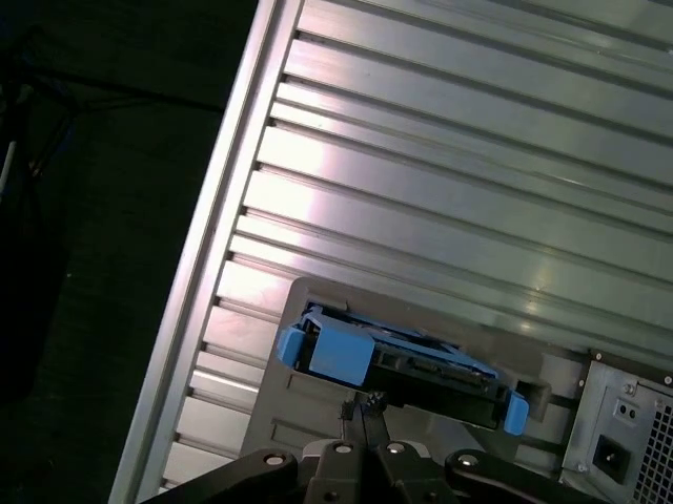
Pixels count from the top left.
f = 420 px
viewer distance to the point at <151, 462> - 344 millimetres
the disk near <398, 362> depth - 196 millimetres
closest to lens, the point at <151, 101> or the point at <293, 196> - the point at <293, 196>
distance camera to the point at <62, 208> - 1163 millimetres
